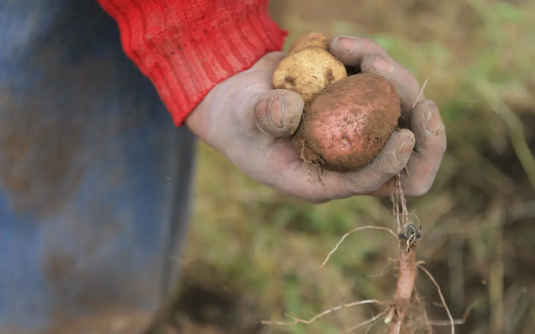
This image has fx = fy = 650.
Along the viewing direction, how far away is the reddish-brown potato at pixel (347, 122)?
0.349 meters

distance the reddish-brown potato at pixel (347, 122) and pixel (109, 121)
0.198 meters

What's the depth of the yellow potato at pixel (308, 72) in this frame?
0.374 meters

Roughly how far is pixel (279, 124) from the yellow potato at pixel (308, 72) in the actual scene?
0.047 meters

